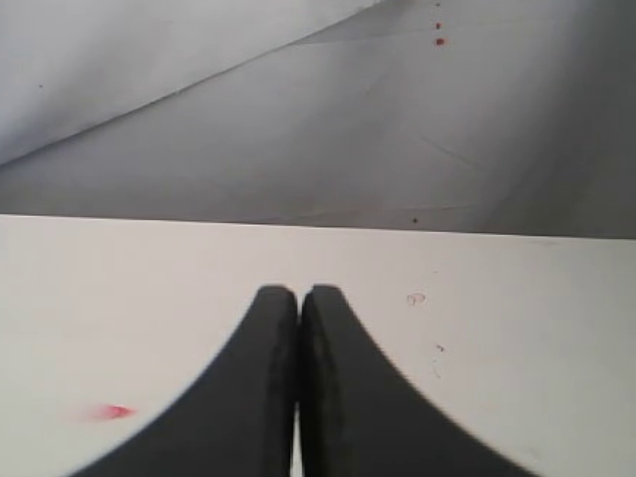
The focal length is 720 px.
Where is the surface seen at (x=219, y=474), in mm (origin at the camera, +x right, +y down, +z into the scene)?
(-9, 20, 64)

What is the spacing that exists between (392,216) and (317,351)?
0.915m

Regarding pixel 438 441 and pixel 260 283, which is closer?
pixel 438 441

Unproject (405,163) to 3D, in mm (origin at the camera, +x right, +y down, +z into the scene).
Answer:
(117, -101, 971)

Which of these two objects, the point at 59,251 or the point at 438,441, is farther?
the point at 59,251

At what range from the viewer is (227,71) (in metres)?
0.923

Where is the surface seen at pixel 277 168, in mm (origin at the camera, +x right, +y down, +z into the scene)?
(-55, -96, 978)

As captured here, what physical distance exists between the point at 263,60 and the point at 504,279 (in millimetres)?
454

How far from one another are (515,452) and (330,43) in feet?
1.977

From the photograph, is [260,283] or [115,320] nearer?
[115,320]

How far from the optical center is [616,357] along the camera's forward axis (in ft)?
1.749

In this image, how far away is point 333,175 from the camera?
38.63 inches

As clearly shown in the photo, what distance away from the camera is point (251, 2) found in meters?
0.885

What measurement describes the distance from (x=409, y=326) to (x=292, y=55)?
0.476 meters

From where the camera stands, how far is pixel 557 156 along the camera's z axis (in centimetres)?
96.4

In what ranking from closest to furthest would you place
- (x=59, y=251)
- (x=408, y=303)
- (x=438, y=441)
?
(x=438, y=441) → (x=408, y=303) → (x=59, y=251)

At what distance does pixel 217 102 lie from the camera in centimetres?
94.0

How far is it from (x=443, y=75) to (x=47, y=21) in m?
0.511

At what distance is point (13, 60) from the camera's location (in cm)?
91.4

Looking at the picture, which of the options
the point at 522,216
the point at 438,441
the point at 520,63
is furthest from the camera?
the point at 522,216

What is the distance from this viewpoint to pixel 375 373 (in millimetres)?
89

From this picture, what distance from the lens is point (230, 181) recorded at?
0.988m

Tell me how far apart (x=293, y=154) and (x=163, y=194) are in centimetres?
19.3
